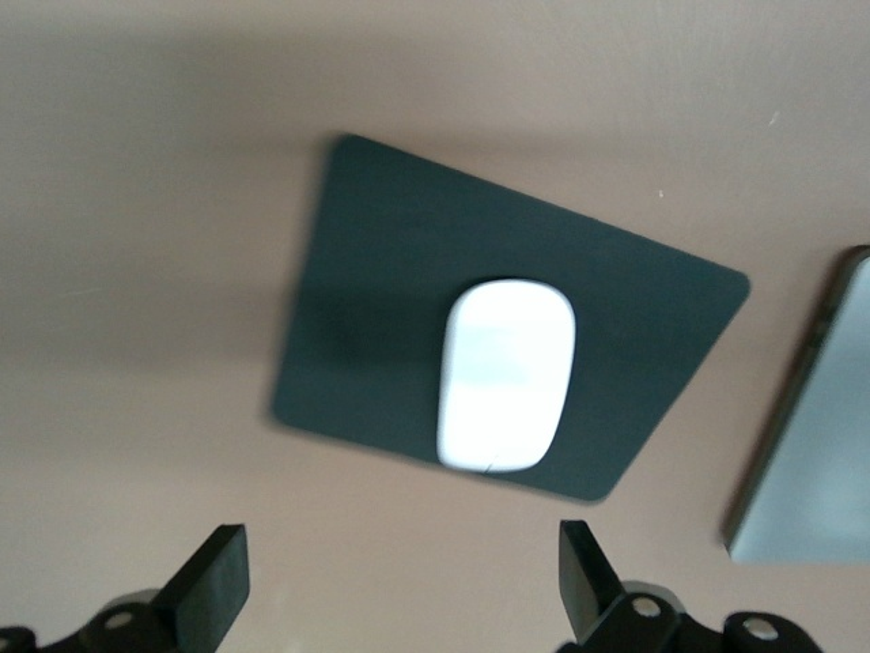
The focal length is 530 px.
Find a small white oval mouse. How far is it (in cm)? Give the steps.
Location: (509, 339)
Endpoints: (442, 368), (566, 383)
Span in the image = √((566 - 442)² + (383 - 368)²) = 125 px
Real span ≈ 6.4 cm
Distance from the camera = focal length · real span / span in the image = 530 · 6.4 / 125 = 27.1 cm
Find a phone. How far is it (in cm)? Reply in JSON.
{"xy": [802, 510], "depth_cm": 32.8}
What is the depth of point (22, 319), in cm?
26.3
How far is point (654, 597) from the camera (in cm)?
10.5
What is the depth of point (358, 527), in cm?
34.1
